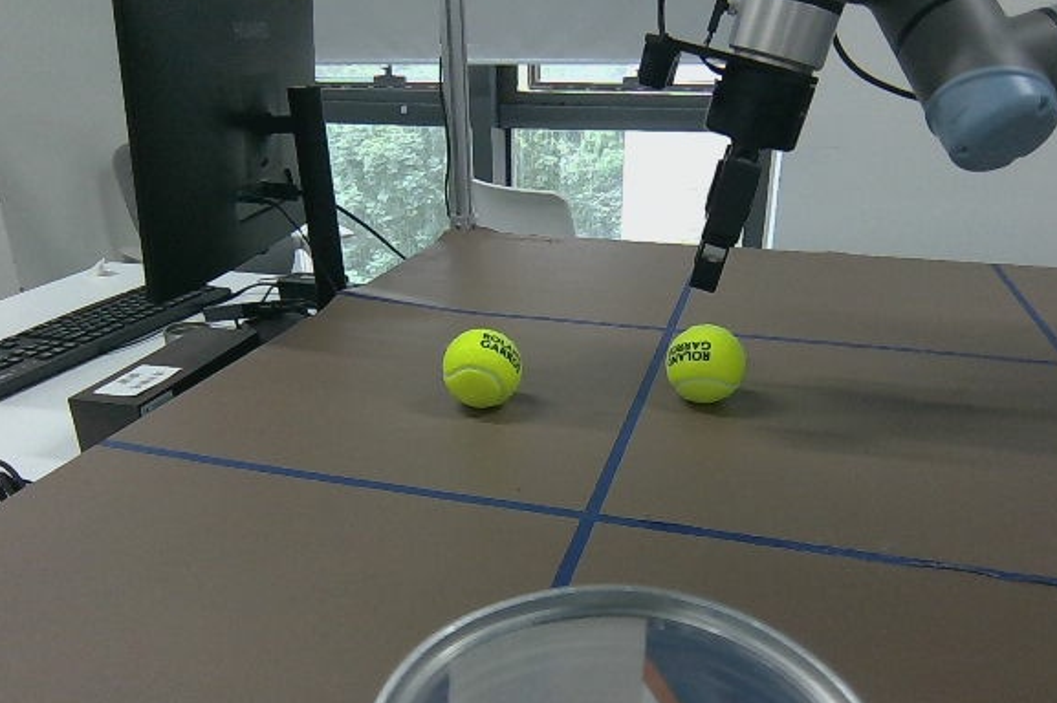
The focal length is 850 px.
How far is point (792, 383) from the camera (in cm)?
79.4
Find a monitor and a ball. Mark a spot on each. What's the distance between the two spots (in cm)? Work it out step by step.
Monitor: pixel (222, 97), depth: about 96.8 cm
Ball: pixel (706, 356), depth: about 71.4 cm
Gap across the image: about 59.3 cm
Depth gap = 96.8 - 71.4 = 25.4 cm
Distance = sqrt(gap across the image^2 + depth gap^2) = sqrt(59.3^2 + 25.4^2) = 64.5 cm
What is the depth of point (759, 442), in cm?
68.4
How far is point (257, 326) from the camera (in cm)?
109.1
